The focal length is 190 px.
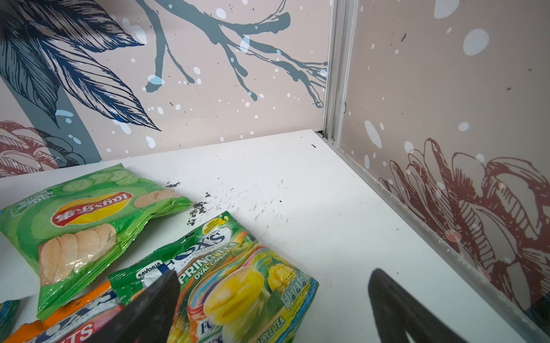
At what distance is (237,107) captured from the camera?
1.547ft

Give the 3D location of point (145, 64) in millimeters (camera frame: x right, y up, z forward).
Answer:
(-261, 198, 392)

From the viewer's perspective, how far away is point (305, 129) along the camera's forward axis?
1.764 feet

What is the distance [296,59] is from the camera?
17.59 inches

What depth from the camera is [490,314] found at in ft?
0.576

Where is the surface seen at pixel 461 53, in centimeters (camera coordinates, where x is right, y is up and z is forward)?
(21.5, 12.4, 22.1)

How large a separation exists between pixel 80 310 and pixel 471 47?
1.512 feet

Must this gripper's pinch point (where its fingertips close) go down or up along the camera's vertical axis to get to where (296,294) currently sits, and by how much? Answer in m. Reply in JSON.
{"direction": "down", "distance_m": 0.060}

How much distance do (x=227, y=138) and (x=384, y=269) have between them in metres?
0.416

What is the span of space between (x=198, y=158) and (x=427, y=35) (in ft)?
1.420

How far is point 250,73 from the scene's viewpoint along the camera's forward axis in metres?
0.441

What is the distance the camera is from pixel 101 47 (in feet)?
1.193

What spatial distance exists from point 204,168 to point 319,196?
23.3 centimetres

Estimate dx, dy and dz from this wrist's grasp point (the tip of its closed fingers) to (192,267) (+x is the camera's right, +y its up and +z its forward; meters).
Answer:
(-0.077, -0.038, 0.089)

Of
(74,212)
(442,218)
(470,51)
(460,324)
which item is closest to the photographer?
(460,324)

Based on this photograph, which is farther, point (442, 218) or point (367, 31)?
point (367, 31)

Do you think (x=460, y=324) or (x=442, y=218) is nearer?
(x=460, y=324)

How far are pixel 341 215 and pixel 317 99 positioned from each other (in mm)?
324

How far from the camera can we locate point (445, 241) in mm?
285

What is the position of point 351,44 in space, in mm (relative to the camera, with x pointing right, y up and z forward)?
(165, 248, 411)

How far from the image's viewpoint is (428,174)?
28.9 centimetres

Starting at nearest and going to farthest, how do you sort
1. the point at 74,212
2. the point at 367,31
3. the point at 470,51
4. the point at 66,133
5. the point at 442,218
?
the point at 470,51 → the point at 74,212 → the point at 442,218 → the point at 367,31 → the point at 66,133

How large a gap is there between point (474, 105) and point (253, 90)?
1.261ft

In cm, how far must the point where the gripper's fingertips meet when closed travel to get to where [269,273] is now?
9.8

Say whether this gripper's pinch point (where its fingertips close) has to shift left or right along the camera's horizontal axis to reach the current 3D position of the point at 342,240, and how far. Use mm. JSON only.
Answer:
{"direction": "right", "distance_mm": 88}

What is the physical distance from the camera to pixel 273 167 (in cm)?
38.3
